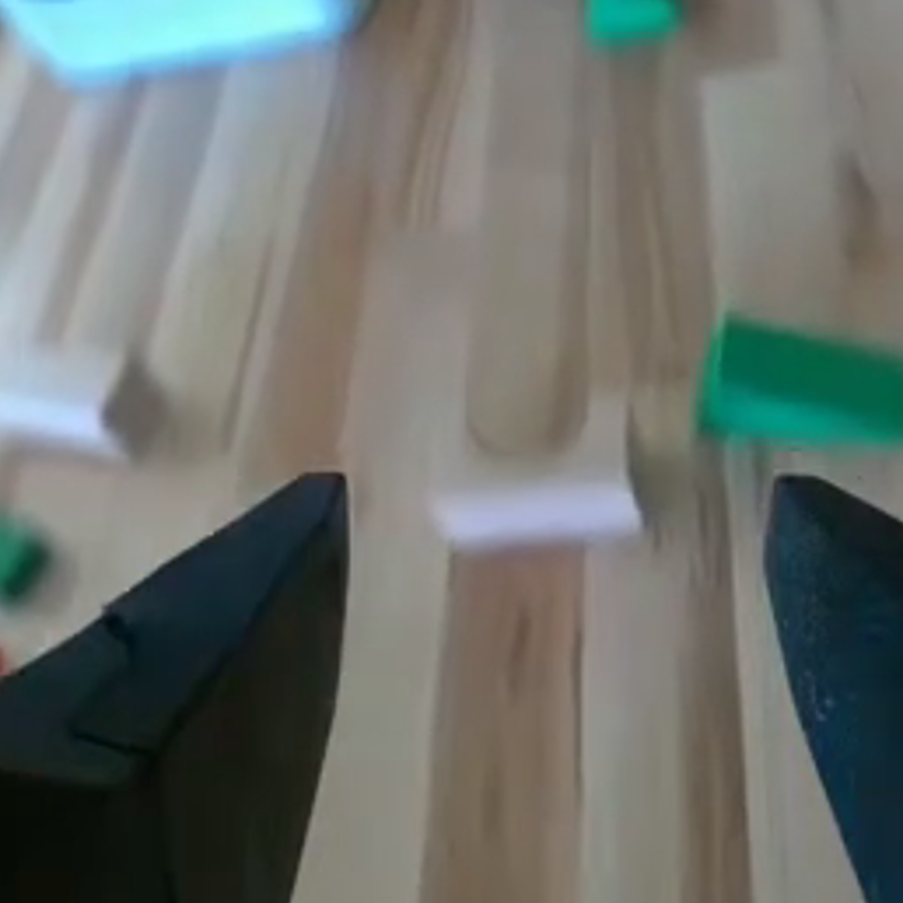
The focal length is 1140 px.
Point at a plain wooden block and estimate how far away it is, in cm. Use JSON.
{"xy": [509, 502], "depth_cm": 33.6}
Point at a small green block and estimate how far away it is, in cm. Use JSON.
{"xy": [631, 8], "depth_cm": 47.2}
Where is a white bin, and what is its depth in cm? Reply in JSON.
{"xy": [120, 5], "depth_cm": 53.4}
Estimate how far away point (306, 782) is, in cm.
8.8
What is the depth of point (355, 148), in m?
0.489
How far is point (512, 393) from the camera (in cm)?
39.0
